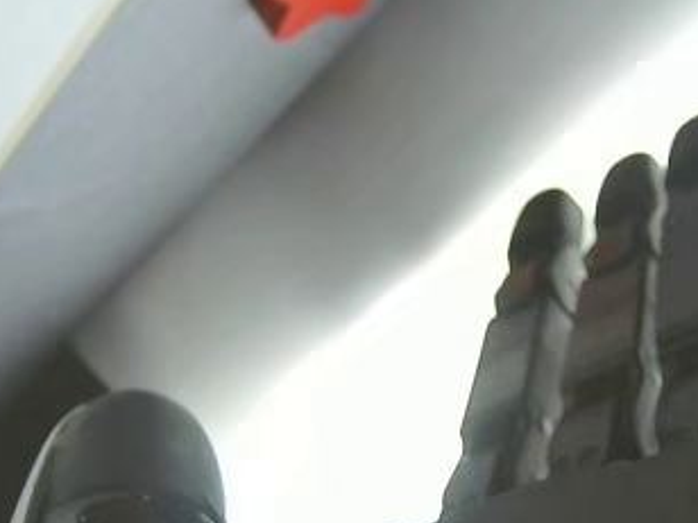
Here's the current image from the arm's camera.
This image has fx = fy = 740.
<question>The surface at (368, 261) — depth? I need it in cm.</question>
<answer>The surface at (368, 261) sits about 40.4 centimetres away.</answer>
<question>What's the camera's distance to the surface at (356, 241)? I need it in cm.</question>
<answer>I'd say 40.5 centimetres.</answer>
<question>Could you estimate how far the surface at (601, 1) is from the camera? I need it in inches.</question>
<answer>It's 12.4 inches away.</answer>
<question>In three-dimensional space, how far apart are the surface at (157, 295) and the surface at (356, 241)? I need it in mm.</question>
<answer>138 millimetres or so.</answer>
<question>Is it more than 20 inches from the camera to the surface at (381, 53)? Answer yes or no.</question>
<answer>No.</answer>
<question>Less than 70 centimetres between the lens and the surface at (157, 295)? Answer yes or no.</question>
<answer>Yes.</answer>
